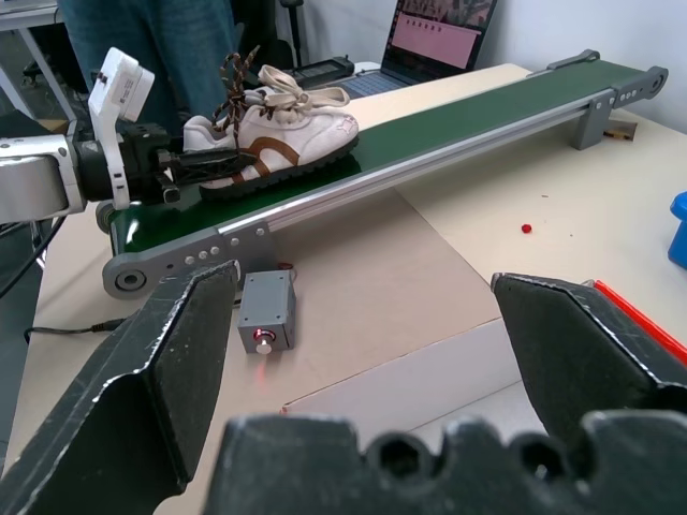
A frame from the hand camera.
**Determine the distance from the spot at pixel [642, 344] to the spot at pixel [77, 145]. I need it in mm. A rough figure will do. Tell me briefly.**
365 millimeters or so.

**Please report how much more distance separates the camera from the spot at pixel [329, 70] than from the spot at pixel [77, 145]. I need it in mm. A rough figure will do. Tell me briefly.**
Estimated 791 millimeters.

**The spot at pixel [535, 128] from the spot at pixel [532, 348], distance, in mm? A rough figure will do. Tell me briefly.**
Somewhere around 454 millimeters.

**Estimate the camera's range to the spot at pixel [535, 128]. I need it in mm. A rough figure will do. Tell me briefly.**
Approximately 473 millimeters.

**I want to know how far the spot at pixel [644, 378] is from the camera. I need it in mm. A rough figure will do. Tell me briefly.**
Close to 60 millimeters.

